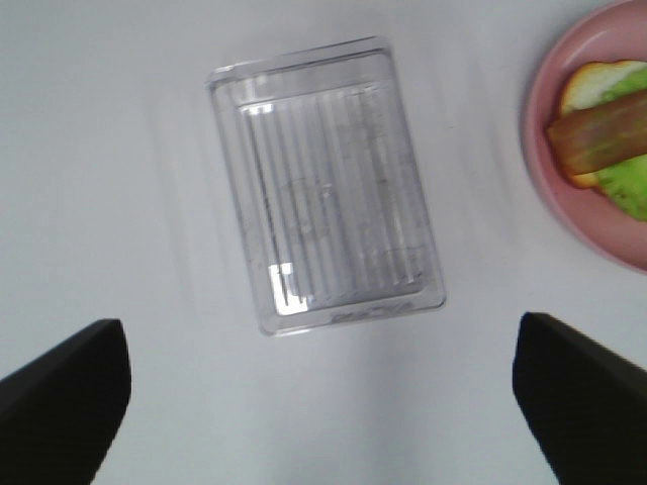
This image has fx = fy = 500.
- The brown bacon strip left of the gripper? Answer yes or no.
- no
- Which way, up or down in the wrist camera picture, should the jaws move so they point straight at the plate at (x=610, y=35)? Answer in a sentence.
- To be aimed dead at the plate, I should move in my camera view up.
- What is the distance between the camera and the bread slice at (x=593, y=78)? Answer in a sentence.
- The estimated depth of the bread slice at (x=593, y=78) from the camera is 14.5 inches.
